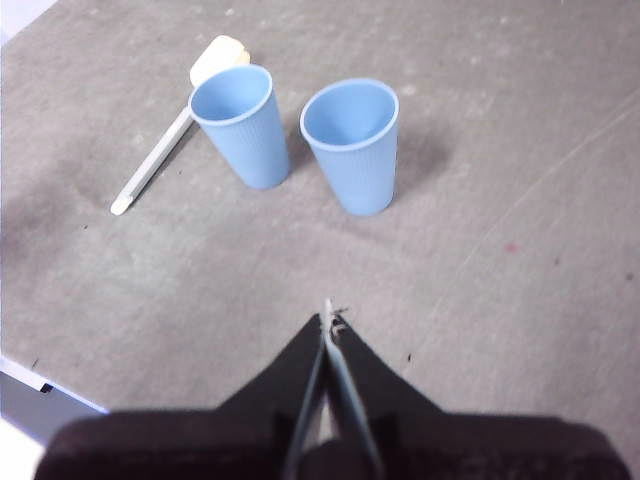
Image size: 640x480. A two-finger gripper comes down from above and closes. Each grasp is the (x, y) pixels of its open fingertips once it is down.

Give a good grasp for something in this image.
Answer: [[304, 150], [405, 125]]

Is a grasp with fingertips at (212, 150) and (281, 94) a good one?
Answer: Yes

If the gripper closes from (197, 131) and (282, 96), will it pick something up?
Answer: Yes

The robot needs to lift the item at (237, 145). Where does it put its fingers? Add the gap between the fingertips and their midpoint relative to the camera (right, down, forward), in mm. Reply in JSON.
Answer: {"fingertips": [[198, 135], [282, 97]], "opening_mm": 90, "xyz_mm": [-85, -119, 442]}

